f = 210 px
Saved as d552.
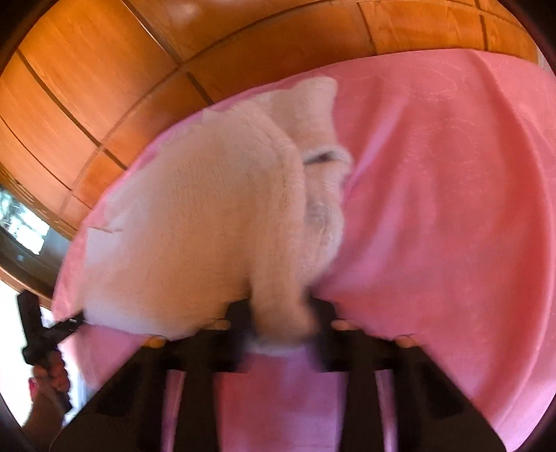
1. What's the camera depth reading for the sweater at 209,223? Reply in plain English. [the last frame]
Looks like 0.155 metres.
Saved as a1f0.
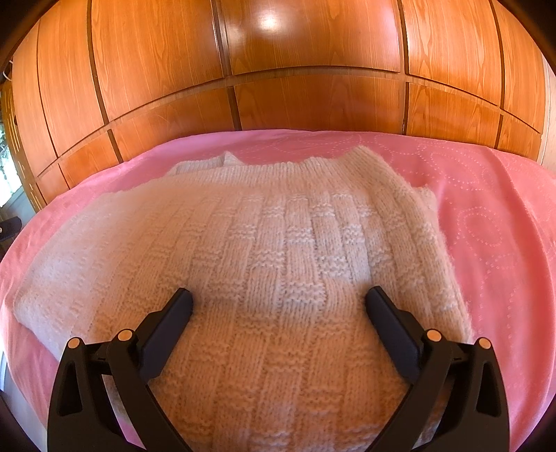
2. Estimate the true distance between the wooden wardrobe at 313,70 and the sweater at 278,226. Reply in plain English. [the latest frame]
I'd say 0.387 metres.
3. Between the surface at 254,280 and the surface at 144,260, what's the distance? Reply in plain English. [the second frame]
Close to 0.085 metres.
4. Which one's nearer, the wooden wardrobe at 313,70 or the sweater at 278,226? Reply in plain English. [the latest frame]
That's the sweater.
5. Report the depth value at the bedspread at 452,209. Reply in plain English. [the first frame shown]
I'd estimate 0.095 metres.
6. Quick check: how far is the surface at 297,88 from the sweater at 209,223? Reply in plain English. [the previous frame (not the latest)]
0.156 metres
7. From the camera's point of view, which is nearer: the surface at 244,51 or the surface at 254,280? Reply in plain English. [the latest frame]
Looks like the surface at 254,280.
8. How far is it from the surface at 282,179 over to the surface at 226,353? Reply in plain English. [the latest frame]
Looks like 0.149 metres.
